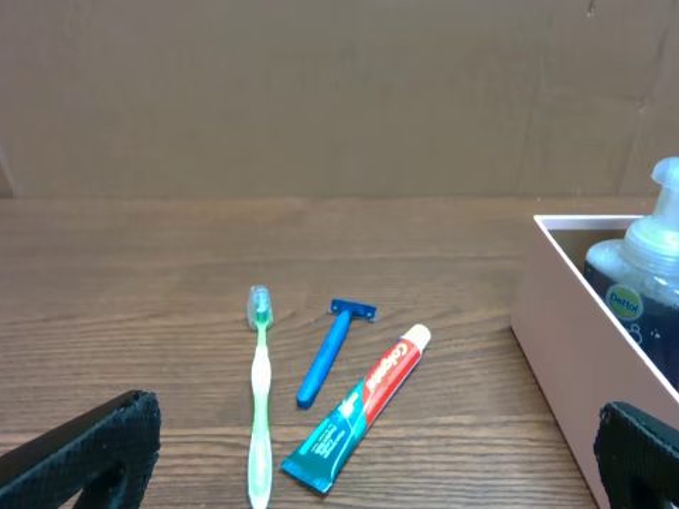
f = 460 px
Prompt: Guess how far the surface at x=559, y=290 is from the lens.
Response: About 27.7 cm

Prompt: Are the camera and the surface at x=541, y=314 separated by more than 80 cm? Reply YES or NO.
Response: NO

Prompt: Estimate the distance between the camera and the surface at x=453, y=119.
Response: About 55.6 cm

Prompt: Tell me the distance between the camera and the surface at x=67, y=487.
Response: About 7.2 cm

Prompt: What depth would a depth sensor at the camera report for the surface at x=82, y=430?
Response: About 7.6 cm

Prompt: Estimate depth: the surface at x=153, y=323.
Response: About 39.7 cm

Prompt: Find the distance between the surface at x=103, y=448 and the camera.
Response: About 8.0 cm

